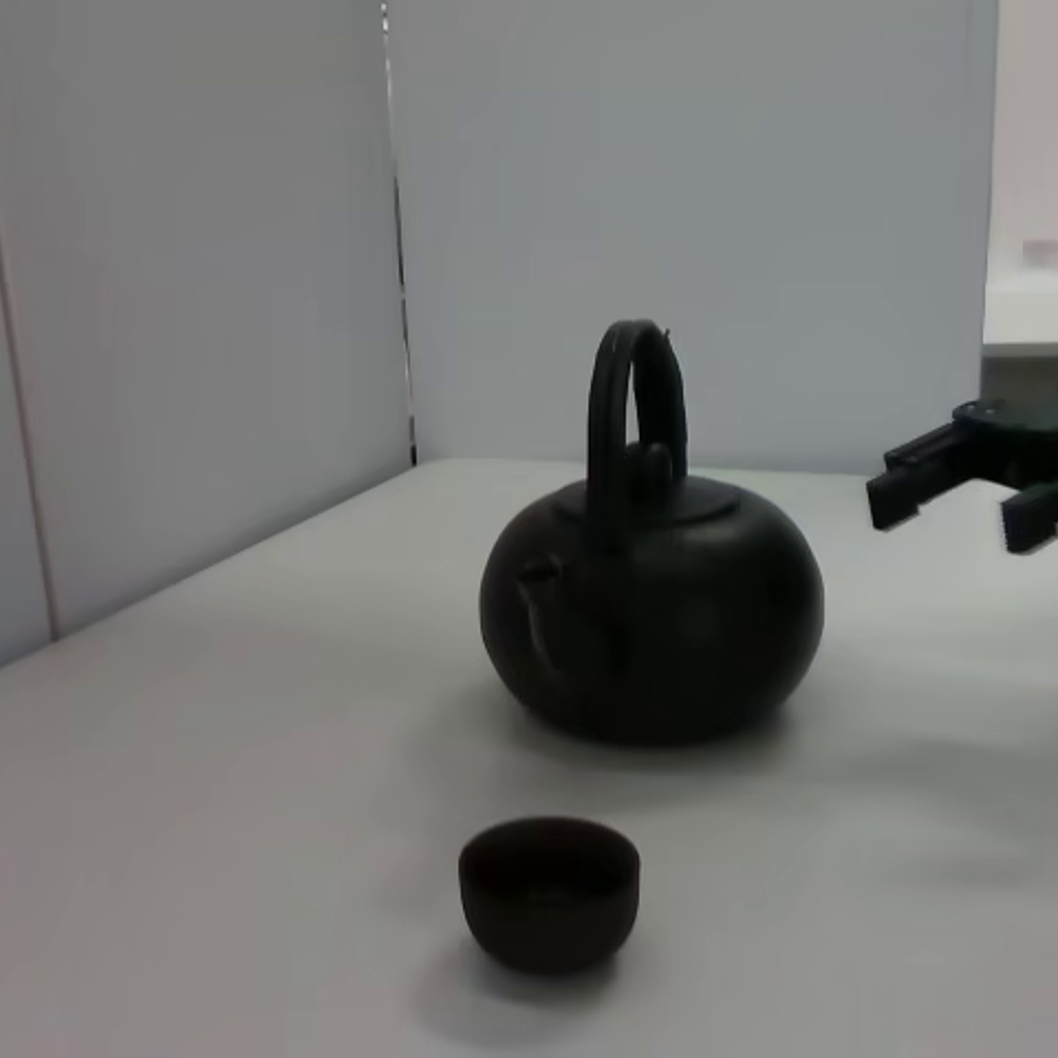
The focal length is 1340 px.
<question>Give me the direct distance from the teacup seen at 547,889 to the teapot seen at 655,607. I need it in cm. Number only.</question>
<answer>11.9</answer>
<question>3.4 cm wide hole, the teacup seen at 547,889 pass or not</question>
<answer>No</answer>
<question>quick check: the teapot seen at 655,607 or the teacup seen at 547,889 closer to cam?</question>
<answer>teacup</answer>
